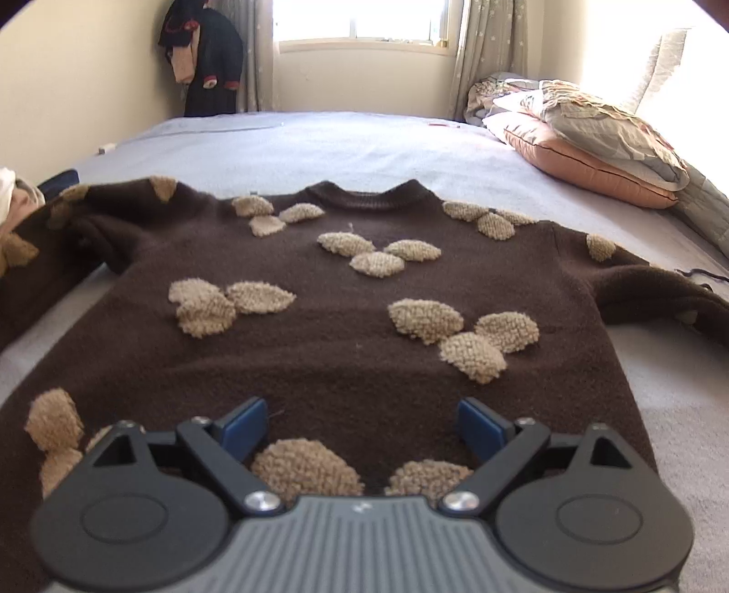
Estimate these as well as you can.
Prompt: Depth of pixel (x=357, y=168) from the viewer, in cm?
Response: ~53.8 cm

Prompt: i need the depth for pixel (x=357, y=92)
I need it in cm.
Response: ~204.4 cm

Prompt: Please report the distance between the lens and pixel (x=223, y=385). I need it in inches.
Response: ~6.6 in

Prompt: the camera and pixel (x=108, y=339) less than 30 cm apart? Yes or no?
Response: yes

